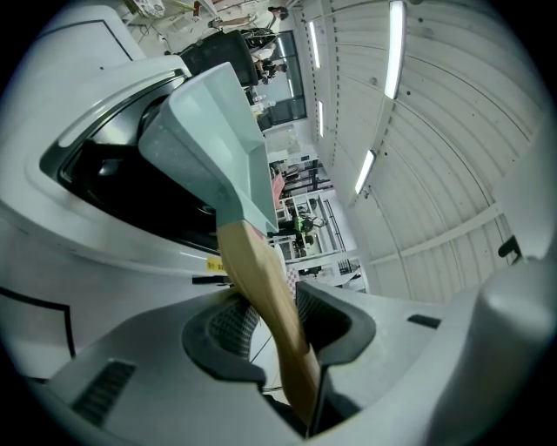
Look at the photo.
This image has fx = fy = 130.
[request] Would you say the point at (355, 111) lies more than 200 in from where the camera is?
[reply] no
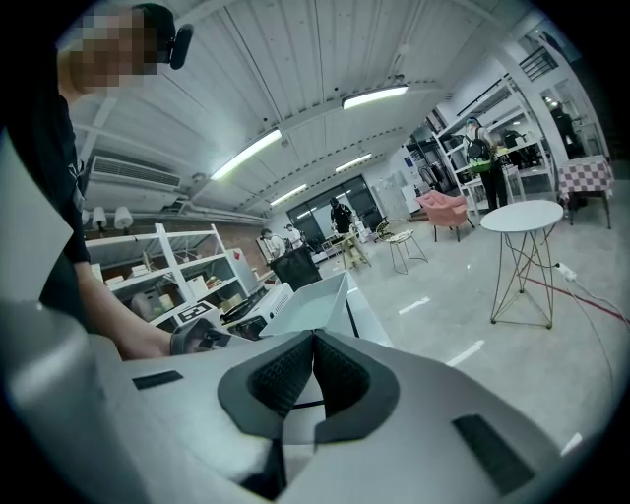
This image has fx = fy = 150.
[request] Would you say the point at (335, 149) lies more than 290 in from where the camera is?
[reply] no
